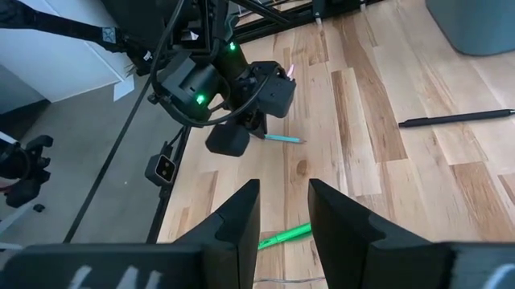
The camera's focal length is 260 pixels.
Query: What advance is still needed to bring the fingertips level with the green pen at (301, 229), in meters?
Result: For the fingertips to be even with the green pen at (301, 229), the arm must advance 0.192m.
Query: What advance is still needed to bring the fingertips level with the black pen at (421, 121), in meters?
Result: For the fingertips to be even with the black pen at (421, 121), the arm must advance 0.282m.
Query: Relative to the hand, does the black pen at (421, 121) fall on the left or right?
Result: In this image, the black pen at (421, 121) sits on the gripper's right.
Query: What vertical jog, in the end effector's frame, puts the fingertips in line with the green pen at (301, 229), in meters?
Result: The gripper's vertical error to the green pen at (301, 229), expressed in its own frame, is 0.175m down.
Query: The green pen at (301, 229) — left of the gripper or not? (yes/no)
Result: No
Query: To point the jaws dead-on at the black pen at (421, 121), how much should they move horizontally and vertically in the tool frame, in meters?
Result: In the end effector's frame, pointing the fingers straight at the black pen at (421, 121) calls for a shift of 0.228m right and 0.049m down.
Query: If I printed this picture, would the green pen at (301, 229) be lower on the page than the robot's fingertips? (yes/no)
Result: Yes.
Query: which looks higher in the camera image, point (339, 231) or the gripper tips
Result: In the camera image, the gripper tips appear higher than point (339, 231).
